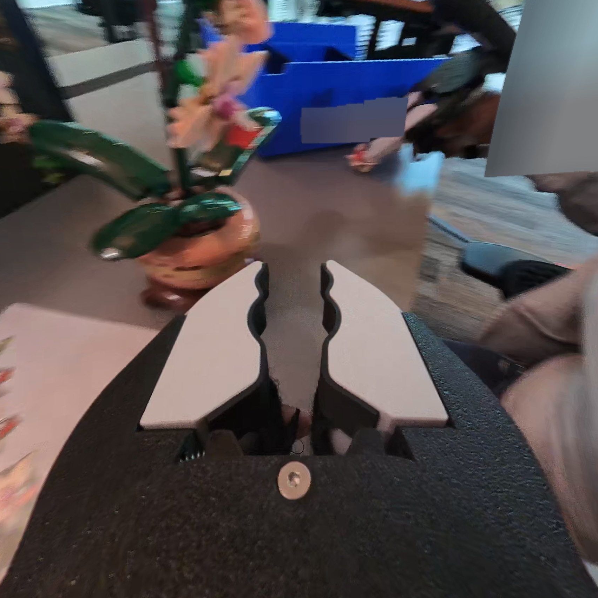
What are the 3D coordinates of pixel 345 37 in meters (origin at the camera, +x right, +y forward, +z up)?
(0.079, 0.463, 0.451)

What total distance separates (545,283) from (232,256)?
370mm

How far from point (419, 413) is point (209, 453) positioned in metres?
0.05

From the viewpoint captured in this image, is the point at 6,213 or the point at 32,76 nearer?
the point at 32,76

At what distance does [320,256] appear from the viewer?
27.1cm

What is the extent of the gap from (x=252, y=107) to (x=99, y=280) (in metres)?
0.26

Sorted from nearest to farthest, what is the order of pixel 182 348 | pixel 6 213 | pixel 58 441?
pixel 182 348, pixel 58 441, pixel 6 213

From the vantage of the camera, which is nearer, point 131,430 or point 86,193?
point 131,430

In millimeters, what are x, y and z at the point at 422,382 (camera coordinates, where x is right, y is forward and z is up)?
(31, 72, -21)

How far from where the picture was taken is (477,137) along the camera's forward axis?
334 mm

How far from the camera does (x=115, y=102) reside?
429 mm

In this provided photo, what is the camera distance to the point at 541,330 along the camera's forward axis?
0.29 metres

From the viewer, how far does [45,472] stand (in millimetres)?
152

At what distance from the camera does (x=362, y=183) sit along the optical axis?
359 millimetres

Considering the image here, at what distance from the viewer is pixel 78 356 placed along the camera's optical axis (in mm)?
190

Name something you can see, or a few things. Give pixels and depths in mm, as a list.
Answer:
- instruction sheet (12, 403): 169 mm
- tan pot (198, 253): 162 mm
- lego orchid (209, 107): 106 mm

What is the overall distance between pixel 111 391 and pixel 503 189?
228.6 cm

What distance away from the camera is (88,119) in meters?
0.39
